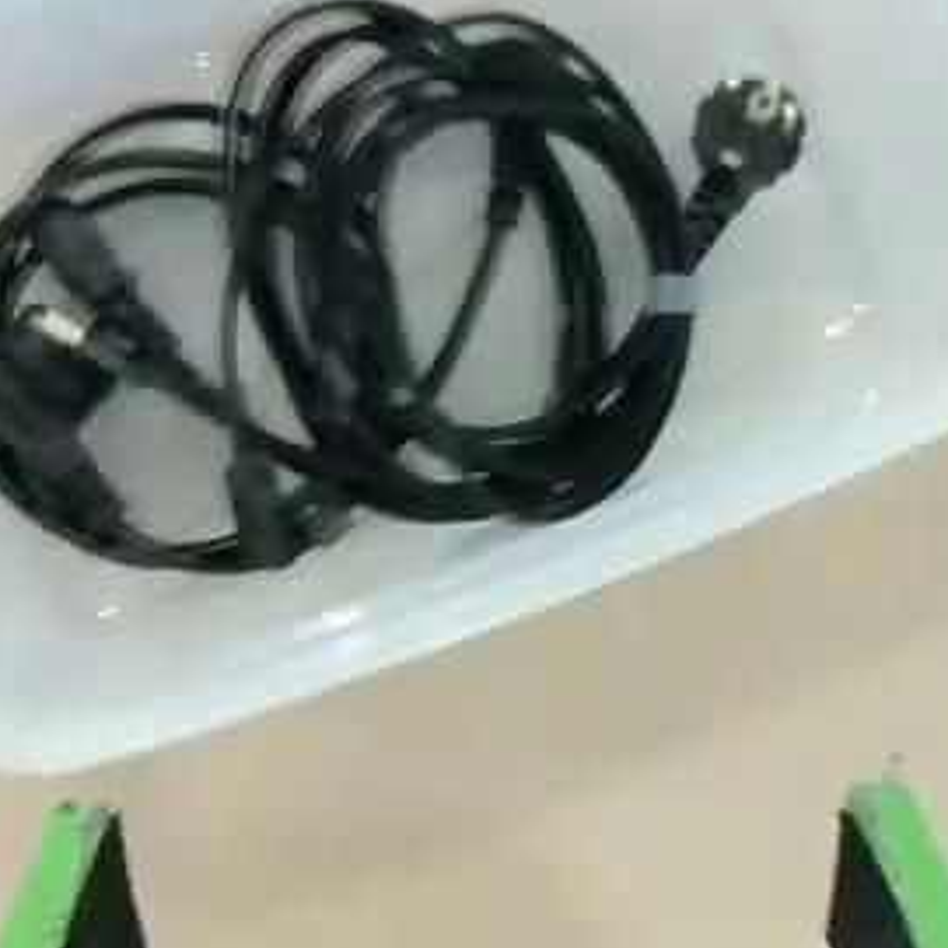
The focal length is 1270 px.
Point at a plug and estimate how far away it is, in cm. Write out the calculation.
Pixel: (750, 124)
Edges: (694, 128), (757, 193)
Size in pixels = √((757 − 694)² + (193 − 128)²) = 91 px
True size ≈ 2.8 cm
Distance from the camera = focal length × true size ÷ size in pixels = 1270 × 2.8 ÷ 91 = 39.1 cm
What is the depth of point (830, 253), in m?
0.41
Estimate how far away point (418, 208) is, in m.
0.40
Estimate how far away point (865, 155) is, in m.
0.38
